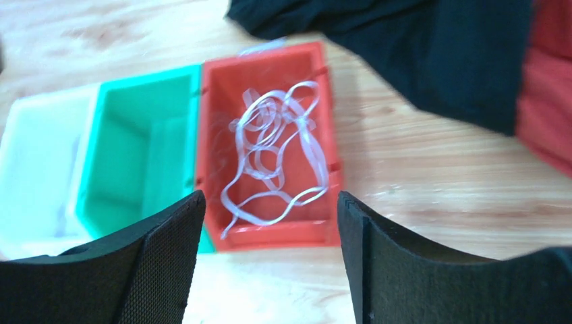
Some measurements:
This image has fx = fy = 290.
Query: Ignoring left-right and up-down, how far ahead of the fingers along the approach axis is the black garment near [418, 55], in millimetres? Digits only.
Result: 178
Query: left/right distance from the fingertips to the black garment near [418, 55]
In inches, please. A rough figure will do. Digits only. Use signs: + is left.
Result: -5
